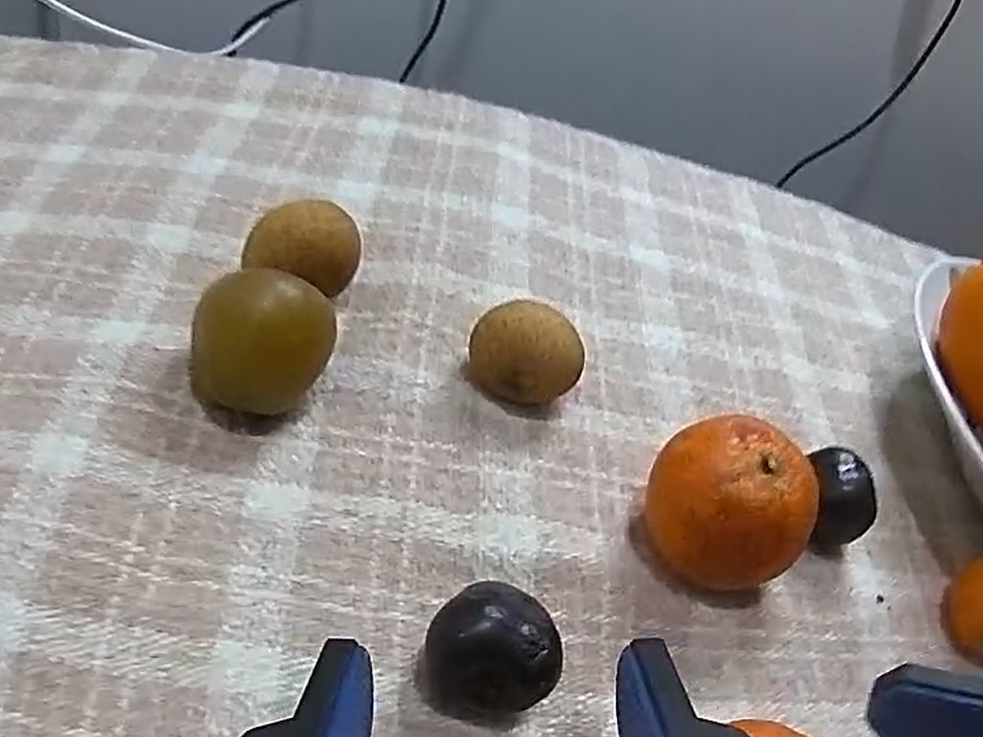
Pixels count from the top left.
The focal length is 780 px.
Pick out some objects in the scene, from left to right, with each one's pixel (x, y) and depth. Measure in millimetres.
green round fruit: [260, 338]; 154 mm
black round fruit: [492, 649]; 132 mm
black round fruit: [847, 489]; 181 mm

